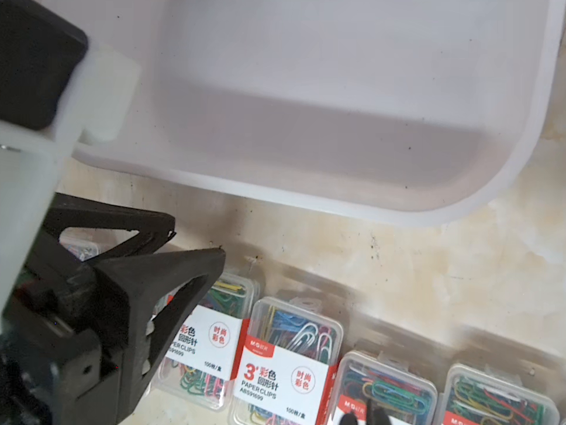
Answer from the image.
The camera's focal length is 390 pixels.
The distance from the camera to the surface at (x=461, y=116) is 199 mm.
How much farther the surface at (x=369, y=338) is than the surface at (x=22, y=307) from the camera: 73 mm.
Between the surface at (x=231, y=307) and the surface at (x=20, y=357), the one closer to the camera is the surface at (x=20, y=357).
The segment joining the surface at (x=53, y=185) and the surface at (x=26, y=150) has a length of 12 mm.
